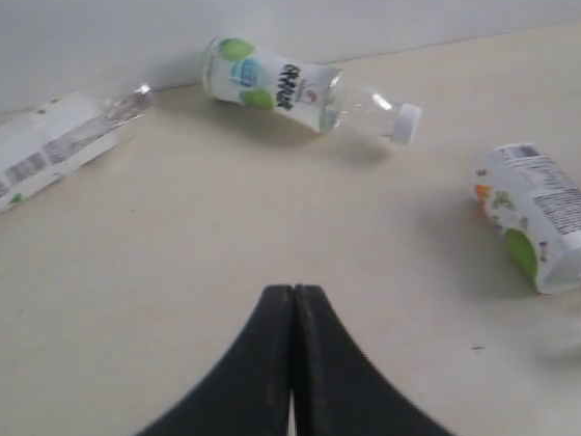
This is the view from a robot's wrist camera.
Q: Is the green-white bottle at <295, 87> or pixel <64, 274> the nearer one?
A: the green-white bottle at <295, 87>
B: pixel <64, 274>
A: B: pixel <64, 274>
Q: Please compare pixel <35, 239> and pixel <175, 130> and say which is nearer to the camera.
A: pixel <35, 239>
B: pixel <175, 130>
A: A: pixel <35, 239>
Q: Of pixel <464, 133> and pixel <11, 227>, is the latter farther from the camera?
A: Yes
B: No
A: B: No
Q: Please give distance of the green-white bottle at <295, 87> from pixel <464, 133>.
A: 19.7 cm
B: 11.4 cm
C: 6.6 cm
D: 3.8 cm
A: A: 19.7 cm
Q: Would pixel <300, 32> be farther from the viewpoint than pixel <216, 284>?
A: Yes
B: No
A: A: Yes
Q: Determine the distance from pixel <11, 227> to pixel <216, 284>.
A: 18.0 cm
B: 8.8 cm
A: A: 18.0 cm
